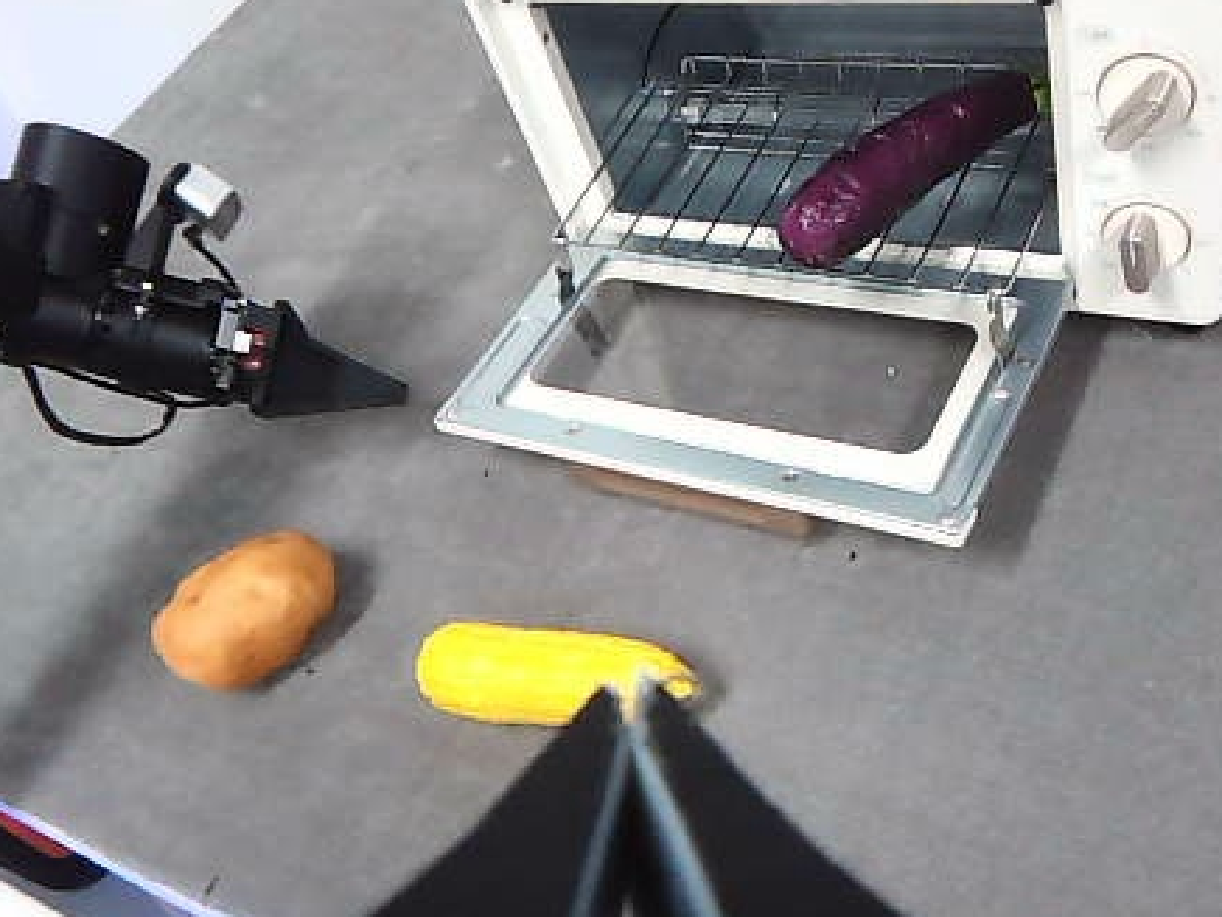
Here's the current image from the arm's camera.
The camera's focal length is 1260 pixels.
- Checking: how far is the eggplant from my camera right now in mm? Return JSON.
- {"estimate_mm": 574}
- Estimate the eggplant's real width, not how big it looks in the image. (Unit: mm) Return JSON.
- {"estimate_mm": 38}
